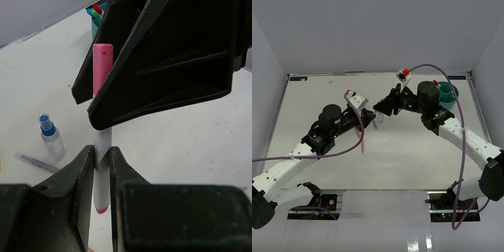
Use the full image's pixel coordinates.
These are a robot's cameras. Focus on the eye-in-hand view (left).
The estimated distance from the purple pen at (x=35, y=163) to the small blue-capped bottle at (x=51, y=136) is 94 mm.
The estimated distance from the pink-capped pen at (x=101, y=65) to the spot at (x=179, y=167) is 364 mm.
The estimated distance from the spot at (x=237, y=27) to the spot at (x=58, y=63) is 514 mm.
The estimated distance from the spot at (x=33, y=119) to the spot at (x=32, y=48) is 240 mm.
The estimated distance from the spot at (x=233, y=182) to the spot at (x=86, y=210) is 422 mm.
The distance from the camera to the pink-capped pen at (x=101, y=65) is 118 mm.
